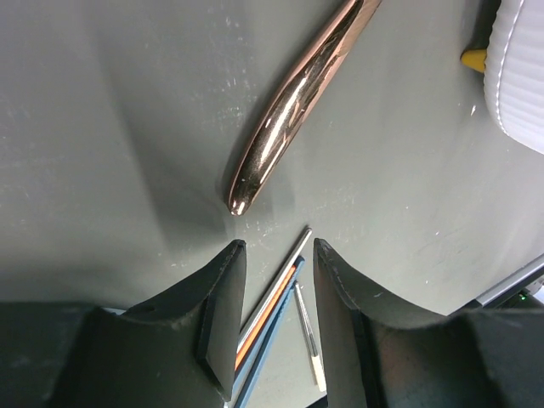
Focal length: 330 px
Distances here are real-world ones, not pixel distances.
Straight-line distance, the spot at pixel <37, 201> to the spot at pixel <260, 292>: 12 cm.
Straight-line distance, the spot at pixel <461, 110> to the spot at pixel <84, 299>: 21 cm.
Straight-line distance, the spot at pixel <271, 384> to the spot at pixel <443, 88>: 25 cm.
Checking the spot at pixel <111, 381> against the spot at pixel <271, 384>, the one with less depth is the spot at pixel <111, 381>.
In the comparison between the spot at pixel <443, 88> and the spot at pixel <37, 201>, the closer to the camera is the spot at pixel <37, 201>.
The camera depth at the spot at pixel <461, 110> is 19 cm.
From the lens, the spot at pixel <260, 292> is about 19 cm away.
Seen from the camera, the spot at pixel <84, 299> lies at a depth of 13 cm.
